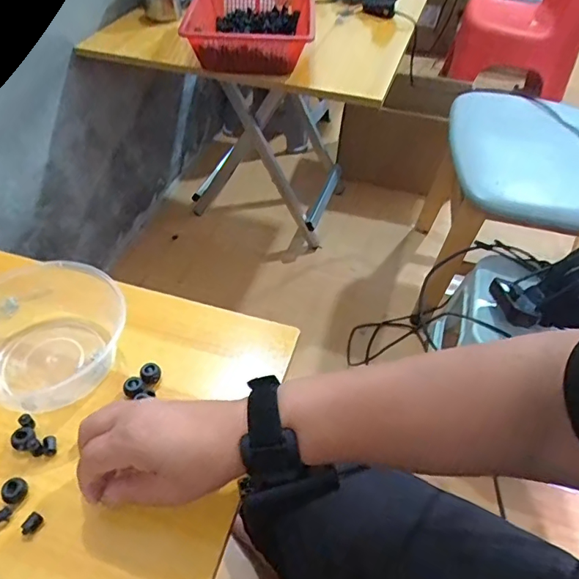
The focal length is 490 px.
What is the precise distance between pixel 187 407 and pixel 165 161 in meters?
1.25

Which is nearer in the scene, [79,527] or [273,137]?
[79,527]

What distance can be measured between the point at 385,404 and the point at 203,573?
0.548ft

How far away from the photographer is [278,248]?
4.287 feet

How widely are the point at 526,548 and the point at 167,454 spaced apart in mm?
301

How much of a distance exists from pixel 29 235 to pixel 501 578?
94.2cm

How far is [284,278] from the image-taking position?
1.30 m

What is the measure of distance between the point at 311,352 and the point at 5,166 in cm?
67.7

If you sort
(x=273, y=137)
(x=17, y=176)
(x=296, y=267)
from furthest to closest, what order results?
(x=273, y=137) → (x=296, y=267) → (x=17, y=176)

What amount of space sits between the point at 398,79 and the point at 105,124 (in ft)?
2.35

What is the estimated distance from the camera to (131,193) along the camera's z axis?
1315 mm

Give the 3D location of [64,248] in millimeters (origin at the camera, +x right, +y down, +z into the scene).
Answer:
(-503, -91, 1082)

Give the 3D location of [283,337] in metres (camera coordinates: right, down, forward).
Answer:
(-0.006, 0.046, 0.470)

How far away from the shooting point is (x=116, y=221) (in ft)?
4.19

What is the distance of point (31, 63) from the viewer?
33.49 inches

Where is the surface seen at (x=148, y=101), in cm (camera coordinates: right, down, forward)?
(-37.7, -50.1, 129.8)

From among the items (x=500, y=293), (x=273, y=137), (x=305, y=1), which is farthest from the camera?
(x=273, y=137)

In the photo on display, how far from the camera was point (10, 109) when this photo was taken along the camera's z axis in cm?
83.5

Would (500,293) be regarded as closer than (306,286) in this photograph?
Yes

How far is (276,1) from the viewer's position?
1047mm

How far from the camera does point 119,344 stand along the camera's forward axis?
0.46 meters

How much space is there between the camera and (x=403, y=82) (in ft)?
4.05

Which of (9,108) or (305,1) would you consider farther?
(305,1)
